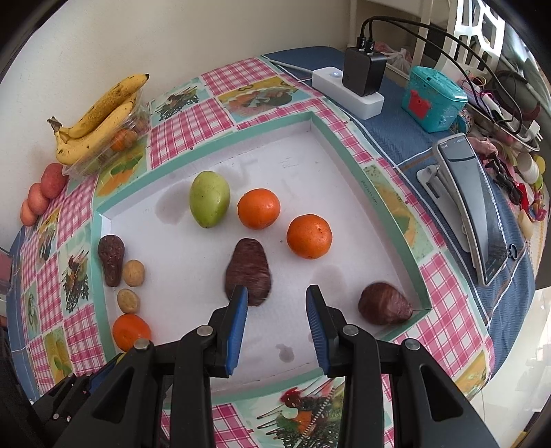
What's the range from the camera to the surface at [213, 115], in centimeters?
roughly 25.6 centimeters
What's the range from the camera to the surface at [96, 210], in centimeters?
roughly 19.2 centimeters
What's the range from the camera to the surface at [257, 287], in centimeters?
roughly 14.3 centimeters
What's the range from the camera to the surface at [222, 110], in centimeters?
roughly 25.9 centimeters
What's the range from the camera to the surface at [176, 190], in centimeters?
roughly 21.6 centimeters
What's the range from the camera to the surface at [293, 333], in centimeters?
roughly 15.8 centimeters
